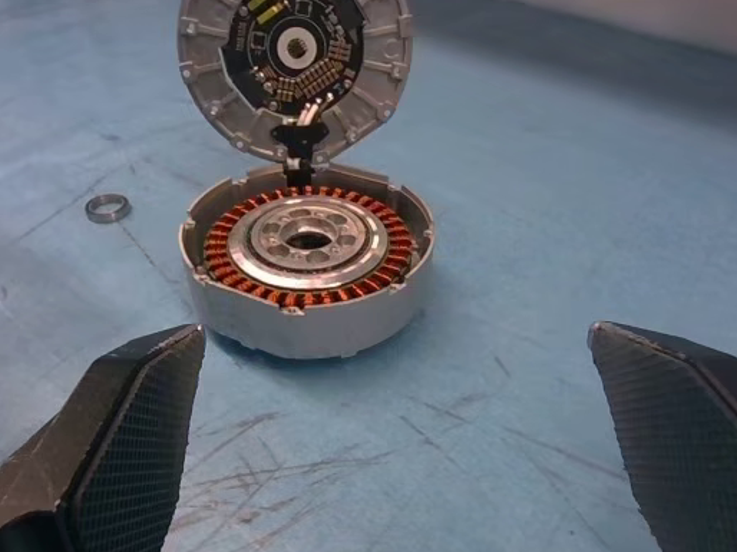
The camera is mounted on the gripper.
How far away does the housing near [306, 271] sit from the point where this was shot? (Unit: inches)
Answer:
It's 8.2 inches away.
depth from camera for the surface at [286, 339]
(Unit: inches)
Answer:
Looks like 7.9 inches.
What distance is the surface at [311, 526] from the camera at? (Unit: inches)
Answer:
The surface at [311, 526] sits about 6.5 inches away.
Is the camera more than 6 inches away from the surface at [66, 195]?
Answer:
Yes.
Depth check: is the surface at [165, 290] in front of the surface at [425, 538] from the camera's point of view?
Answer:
No.
